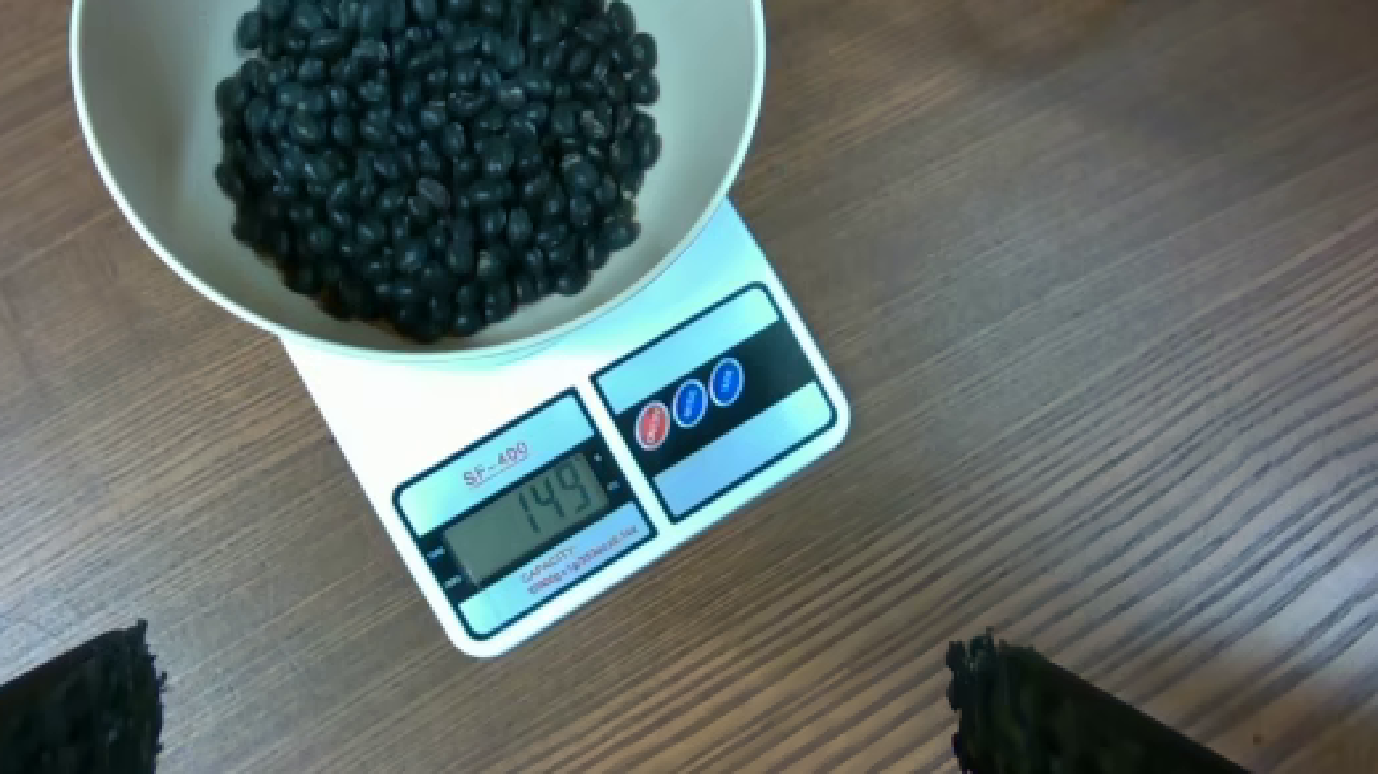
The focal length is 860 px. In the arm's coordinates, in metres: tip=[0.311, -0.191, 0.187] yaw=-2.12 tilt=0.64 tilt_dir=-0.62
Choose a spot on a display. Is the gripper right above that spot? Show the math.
Display: at (555, 499)
Going straight down, the gripper lands at: (543, 589)
Offset right in the image ≈ 0.004 m
Offset up in the image ≈ 0.028 m
Image right, in the arm's axes = (cos(yaw), sin(yaw)) = (cos(-2.12), sin(-2.12)) = (-0.522, -0.853)
Image up, in the arm's axes = (-sin(yaw), cos(yaw)) = (0.853, -0.522)
Move = offset right · image right + offset up · image up = 0.004 · (-0.522, -0.853) + 0.028 · (0.853, -0.522) = (0.022, -0.018) m
New position = tip + move = (0.311, -0.191) + (0.022, -0.018) = (0.333, -0.209) m
Length of the move = √(0.022² + (-0.018)²) = 0.028 m
Lined up (within 0.02 m)? 0.028 ≥ 0.02, so no
